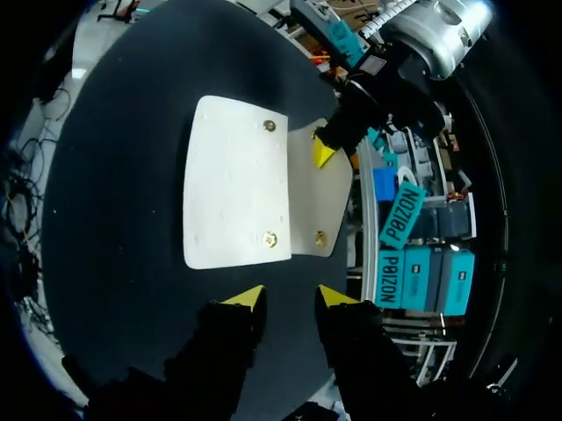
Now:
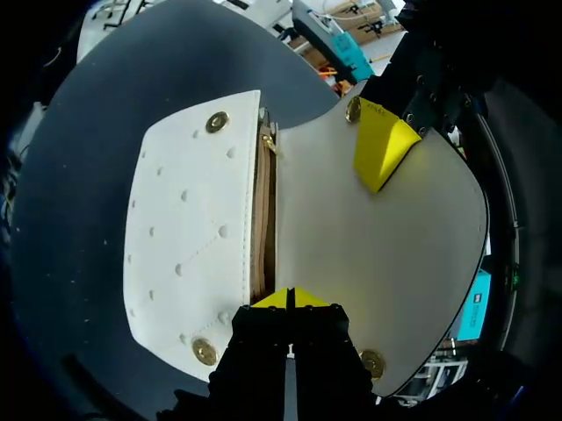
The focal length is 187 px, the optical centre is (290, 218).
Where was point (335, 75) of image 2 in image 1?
[329, 61]
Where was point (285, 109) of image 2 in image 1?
[288, 100]
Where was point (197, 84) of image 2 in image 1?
[217, 81]
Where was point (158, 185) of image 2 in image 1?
[207, 164]
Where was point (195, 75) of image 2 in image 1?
[214, 72]
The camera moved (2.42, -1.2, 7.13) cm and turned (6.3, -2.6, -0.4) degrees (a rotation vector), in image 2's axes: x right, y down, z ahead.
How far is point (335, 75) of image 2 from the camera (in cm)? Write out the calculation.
Same point in image 1: (329, 61)
Lens distortion: too large to triangulate
Depth by eye ≈ 107.5 cm
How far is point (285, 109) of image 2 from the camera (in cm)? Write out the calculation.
Same point in image 1: (288, 100)
Lens distortion: too large to triangulate
Depth by eye ≈ 34.5 cm
